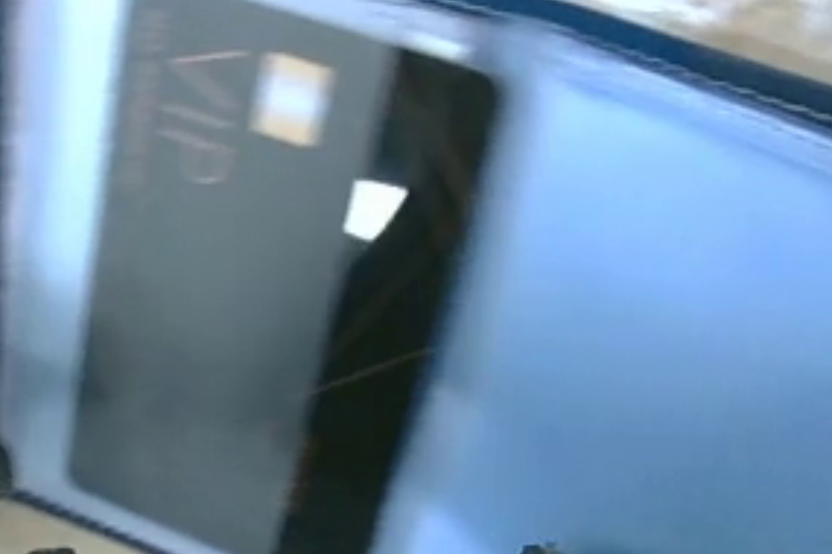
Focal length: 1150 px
Of the two upright gridlines in a rule-of-thirds overlay, which one, left or right, is more distant from the grey credit card marked VIP? Answer: right
If I poke the grey credit card marked VIP on its left side, will it slide toward the centre of the photo? Answer: yes
